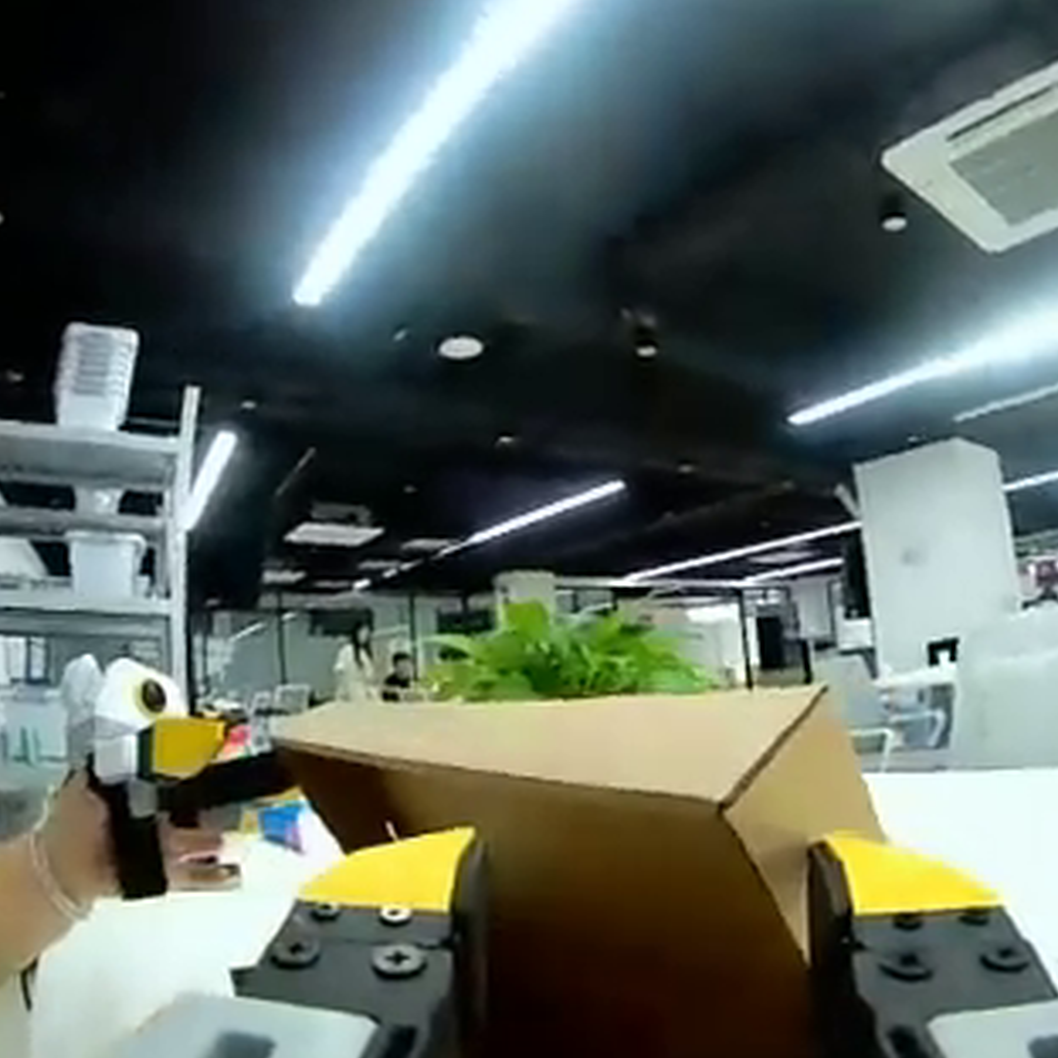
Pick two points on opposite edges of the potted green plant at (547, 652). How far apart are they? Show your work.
Actual size ≈ 31.7 cm
Opposite edges: (442, 652), (679, 652)
Size in the image = 679 − 442 = 237 px
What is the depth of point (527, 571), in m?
5.595
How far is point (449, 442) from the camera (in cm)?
465.3
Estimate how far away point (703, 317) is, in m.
3.423
